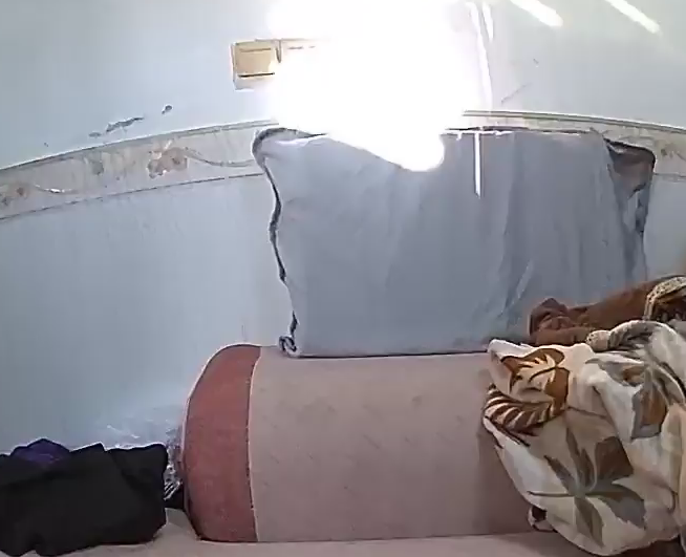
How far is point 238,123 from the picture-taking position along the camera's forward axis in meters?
1.086

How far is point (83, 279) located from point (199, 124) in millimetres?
345

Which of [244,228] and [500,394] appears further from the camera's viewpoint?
[244,228]

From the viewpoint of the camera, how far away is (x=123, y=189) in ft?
3.567

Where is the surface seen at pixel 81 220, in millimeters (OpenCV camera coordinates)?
(-452, -120, 1088)

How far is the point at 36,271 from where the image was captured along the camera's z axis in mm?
1089

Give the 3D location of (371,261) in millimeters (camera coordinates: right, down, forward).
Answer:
(43, -26, 977)

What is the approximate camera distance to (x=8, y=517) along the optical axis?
71.6cm

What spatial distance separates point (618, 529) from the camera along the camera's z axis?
2.095 feet

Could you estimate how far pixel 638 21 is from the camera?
1100mm

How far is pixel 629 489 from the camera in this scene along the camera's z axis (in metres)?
0.666

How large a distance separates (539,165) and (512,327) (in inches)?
10.61

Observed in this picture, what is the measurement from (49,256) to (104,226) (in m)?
0.118

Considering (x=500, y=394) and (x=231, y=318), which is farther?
(x=231, y=318)

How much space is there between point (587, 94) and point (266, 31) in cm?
56.7

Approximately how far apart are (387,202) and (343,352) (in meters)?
0.241

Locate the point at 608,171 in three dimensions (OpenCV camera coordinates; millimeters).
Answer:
(443, -204, 1017)

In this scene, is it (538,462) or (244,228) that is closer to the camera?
(538,462)

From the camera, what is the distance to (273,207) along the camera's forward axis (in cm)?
108.9

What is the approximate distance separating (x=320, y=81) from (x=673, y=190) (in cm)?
66.0

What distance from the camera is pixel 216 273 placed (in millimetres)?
1093
